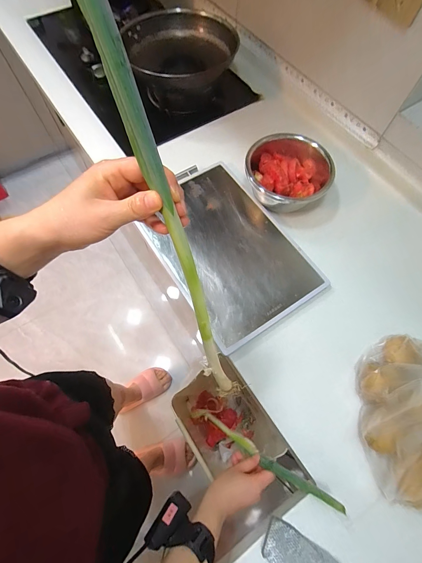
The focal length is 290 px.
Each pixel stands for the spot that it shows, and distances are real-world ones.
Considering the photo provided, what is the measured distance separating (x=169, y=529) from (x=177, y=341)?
0.927 metres

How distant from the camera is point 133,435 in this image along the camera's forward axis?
1148mm

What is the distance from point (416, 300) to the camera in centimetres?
68.0

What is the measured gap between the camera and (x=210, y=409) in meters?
0.685

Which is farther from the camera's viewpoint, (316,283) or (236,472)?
(316,283)

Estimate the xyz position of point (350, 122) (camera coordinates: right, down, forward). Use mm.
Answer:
(339, -387, 694)

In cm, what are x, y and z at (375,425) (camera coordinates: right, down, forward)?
(25.7, 22.5, 44.7)

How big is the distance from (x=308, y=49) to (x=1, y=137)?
1.312m

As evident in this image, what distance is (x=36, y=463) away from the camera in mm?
253

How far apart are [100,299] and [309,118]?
1.142m

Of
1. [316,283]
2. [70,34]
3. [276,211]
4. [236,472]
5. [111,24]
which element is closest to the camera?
[111,24]

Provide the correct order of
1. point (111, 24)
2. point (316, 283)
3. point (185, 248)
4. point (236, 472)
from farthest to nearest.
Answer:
1. point (316, 283)
2. point (236, 472)
3. point (185, 248)
4. point (111, 24)

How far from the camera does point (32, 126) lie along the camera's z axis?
1.284 metres

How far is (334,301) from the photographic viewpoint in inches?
24.48

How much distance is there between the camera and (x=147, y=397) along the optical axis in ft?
3.819

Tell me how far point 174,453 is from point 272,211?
3.138ft

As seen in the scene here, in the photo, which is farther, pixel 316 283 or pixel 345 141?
pixel 345 141

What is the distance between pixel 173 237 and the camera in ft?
0.814

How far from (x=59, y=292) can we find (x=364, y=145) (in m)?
1.392

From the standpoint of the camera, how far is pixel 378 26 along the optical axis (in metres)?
0.877

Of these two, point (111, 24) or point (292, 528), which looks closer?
point (111, 24)

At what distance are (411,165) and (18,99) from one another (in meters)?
1.456

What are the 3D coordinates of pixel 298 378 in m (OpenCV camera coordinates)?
(0.168, 0.184, 0.544)
